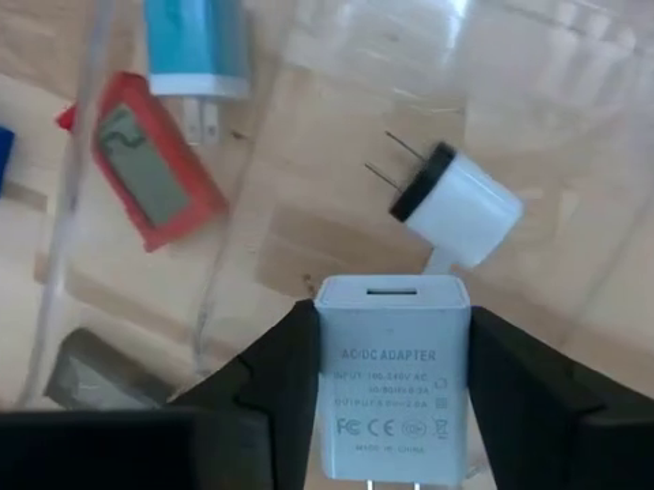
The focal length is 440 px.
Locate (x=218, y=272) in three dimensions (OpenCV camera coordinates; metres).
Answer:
(-0.046, 0.012, 0.194)

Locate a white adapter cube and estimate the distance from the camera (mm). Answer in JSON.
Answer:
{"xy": [391, 374], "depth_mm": 93}

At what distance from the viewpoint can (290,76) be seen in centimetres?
16.8

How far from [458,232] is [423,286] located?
40mm

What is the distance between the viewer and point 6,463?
3.7cm

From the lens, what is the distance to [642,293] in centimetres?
16.1

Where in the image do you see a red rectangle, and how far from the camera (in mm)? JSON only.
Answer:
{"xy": [143, 178], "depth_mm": 177}

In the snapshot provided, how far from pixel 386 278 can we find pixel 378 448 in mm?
38

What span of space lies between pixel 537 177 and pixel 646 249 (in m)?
0.049

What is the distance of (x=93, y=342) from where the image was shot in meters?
0.215

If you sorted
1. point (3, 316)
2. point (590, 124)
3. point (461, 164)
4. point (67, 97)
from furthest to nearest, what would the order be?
point (3, 316)
point (67, 97)
point (590, 124)
point (461, 164)

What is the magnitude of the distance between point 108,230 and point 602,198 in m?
0.202

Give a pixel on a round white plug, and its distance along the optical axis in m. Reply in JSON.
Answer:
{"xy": [459, 208], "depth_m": 0.129}

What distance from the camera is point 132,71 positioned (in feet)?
0.589

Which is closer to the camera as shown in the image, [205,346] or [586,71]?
[586,71]

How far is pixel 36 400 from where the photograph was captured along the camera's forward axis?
0.233 metres

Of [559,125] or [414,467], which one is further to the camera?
[559,125]

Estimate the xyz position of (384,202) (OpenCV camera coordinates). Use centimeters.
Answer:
(2.3, -1.7, 17.2)

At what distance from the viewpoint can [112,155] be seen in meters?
0.177

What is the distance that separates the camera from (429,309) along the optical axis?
89mm
